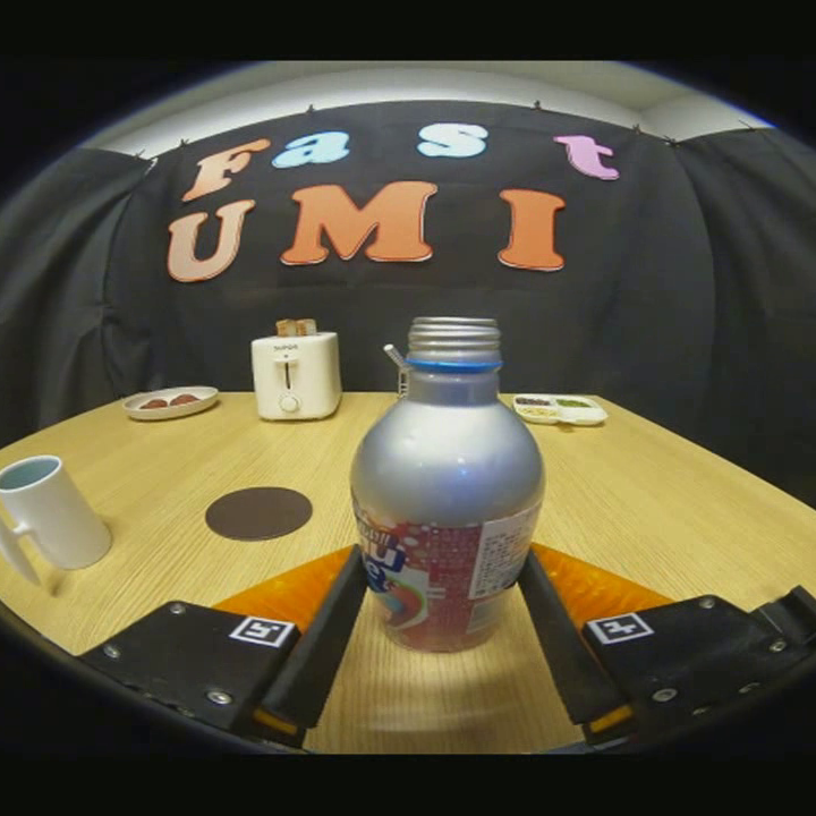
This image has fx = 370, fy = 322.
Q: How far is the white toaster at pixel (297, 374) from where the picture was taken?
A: About 52.8 cm from the camera.
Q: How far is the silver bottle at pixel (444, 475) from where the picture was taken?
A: About 10.2 cm from the camera.
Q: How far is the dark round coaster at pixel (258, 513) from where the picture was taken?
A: About 28.3 cm from the camera.
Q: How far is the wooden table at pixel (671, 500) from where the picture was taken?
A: About 29.3 cm from the camera.
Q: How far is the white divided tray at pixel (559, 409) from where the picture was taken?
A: About 58.0 cm from the camera.
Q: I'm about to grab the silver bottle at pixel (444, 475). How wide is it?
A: Just about 6.2 cm.
